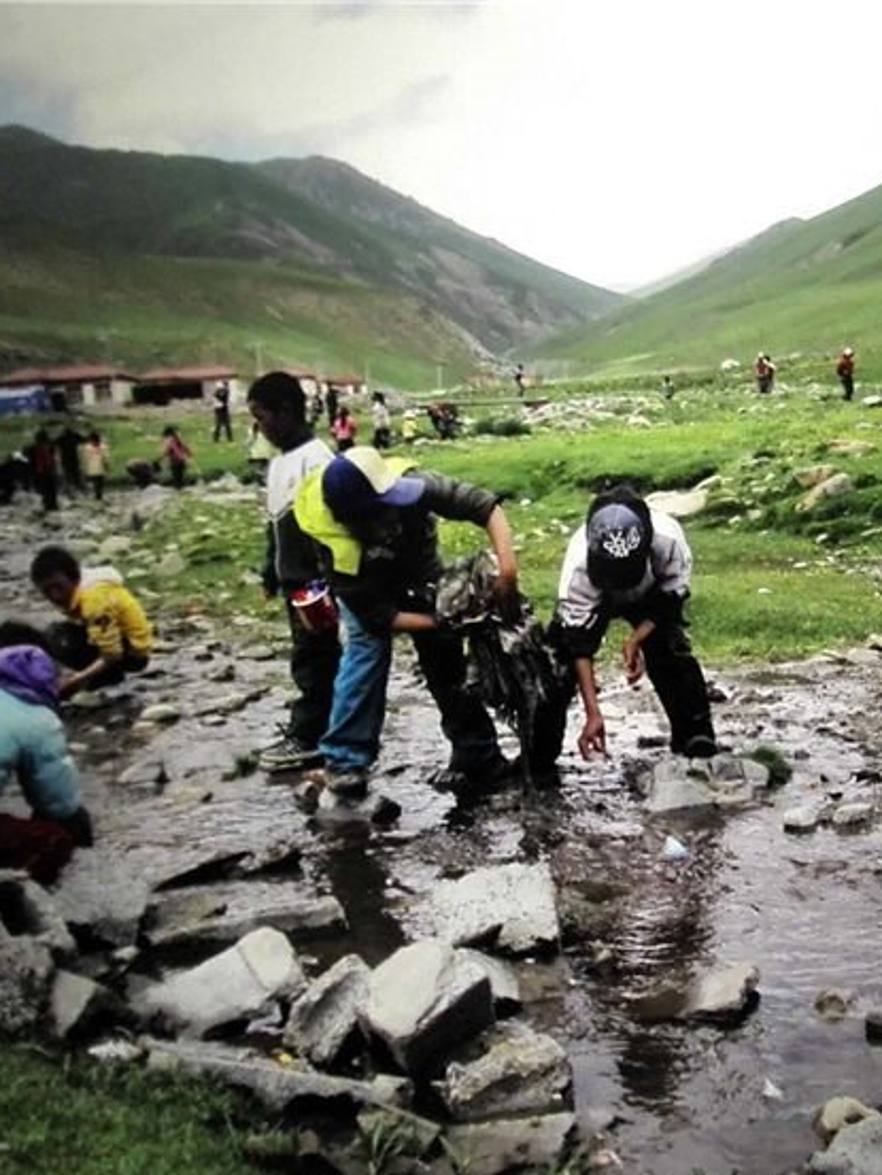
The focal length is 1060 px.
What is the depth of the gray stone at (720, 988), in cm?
439.5
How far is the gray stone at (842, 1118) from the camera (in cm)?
360.2
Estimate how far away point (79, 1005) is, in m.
3.82
